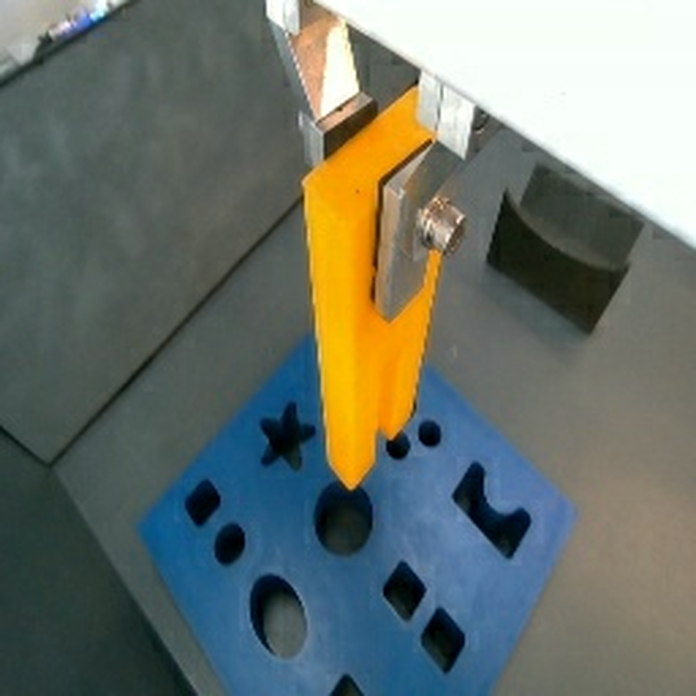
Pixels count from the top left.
Comparing pixel (197, 449) and pixel (588, 153), the more distant object is pixel (197, 449).
Pixel (338, 112) lies at roughly 13cm from the camera.
The depth of pixel (566, 594) is 33cm.
